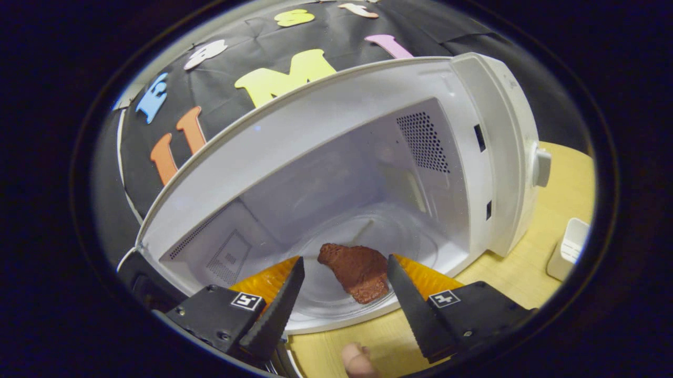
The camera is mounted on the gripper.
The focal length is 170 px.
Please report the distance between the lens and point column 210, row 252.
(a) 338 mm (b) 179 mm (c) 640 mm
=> (b)
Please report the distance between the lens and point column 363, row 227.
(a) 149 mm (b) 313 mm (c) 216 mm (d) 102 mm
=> (b)
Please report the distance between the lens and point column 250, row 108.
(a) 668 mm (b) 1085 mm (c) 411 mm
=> (c)
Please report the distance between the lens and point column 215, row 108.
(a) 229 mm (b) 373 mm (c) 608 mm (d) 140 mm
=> (b)
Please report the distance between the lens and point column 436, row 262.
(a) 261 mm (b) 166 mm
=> (b)
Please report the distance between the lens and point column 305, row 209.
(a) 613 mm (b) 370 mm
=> (b)
